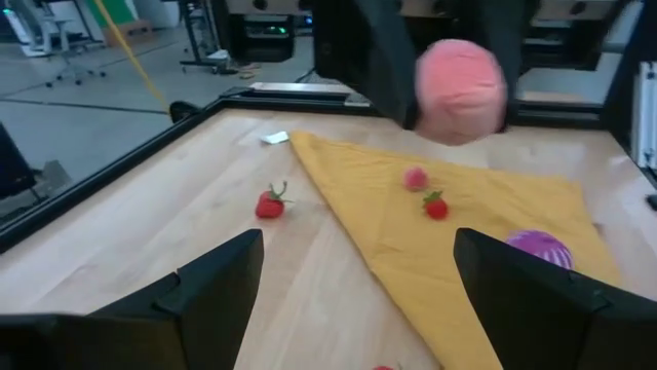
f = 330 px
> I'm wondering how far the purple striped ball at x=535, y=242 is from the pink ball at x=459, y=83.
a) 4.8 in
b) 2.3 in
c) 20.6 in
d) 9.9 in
d)
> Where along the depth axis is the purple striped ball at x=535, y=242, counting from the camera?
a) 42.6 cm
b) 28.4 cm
b)
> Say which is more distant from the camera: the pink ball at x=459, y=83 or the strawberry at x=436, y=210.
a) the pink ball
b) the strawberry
b)
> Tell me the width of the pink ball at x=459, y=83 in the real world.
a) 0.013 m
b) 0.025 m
b)
